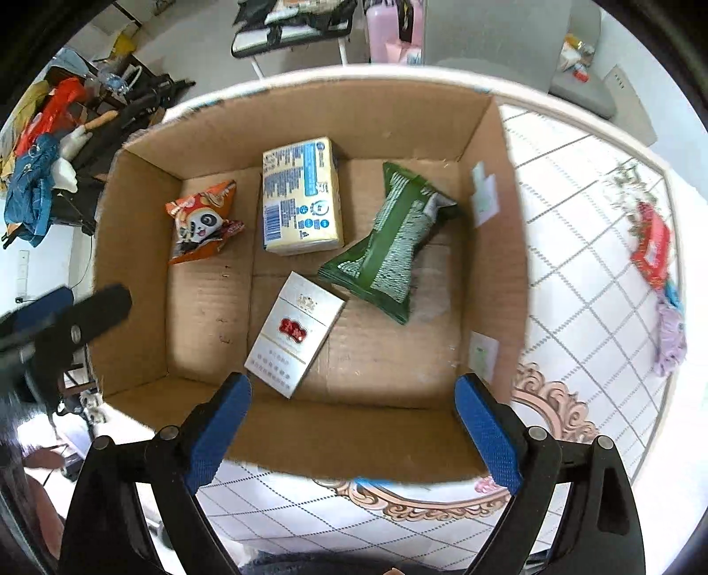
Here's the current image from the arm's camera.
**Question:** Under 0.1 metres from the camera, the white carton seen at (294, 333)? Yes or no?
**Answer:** No.

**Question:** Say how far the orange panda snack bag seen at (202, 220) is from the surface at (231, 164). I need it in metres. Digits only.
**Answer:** 0.079

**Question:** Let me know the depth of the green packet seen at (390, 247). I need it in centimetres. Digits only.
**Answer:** 19.2

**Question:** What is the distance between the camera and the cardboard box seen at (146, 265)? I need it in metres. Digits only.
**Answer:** 0.237

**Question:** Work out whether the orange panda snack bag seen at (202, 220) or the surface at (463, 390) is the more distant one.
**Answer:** orange panda snack bag seen at (202, 220)

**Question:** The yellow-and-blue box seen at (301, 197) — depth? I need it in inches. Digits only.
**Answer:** 8.0

